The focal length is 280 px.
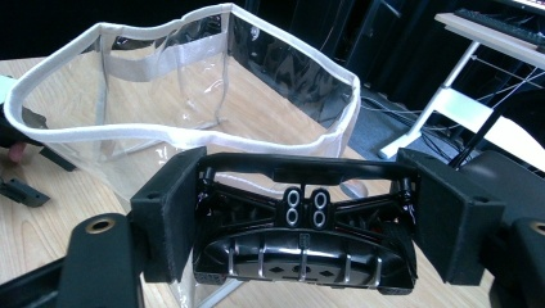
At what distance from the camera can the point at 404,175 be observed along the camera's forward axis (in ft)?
0.295

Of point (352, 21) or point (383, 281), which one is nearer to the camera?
point (383, 281)

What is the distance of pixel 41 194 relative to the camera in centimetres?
30.0

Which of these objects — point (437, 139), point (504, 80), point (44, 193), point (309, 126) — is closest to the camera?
point (44, 193)

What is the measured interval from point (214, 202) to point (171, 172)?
0.019 meters

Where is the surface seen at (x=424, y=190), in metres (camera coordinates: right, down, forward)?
(0.047, 0.011, 0.085)

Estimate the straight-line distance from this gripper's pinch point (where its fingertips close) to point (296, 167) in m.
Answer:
0.023

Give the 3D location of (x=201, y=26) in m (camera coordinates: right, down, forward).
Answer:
(-0.085, -0.153, 0.334)

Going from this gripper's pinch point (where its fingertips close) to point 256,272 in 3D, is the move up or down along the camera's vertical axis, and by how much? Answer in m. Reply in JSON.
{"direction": "down", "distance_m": 0.028}

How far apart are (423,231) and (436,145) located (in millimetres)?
2026

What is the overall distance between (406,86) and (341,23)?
0.837m

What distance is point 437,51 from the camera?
1.765 meters

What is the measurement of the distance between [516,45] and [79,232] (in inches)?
57.31

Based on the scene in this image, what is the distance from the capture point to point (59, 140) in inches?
6.22

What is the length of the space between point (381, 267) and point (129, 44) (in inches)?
10.76

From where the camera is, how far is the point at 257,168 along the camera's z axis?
0.091 meters

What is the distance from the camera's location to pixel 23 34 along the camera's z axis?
3.539 ft

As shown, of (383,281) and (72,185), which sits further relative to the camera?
(72,185)

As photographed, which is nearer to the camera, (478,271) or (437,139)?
(478,271)

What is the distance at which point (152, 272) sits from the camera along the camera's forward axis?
0.237 ft

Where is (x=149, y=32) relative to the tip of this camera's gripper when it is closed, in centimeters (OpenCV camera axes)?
(-12.3, -12.0, 14.7)

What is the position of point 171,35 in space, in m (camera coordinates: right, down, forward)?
(-0.105, -0.123, 0.289)

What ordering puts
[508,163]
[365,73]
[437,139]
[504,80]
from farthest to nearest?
[365,73], [437,139], [504,80], [508,163]

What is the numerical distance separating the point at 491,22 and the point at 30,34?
1926 mm

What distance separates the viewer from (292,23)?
1.516m

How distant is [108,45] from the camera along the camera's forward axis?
24.7 centimetres

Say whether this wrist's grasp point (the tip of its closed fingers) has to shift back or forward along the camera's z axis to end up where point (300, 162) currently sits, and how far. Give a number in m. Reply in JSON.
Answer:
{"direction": "back", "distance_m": 0.023}
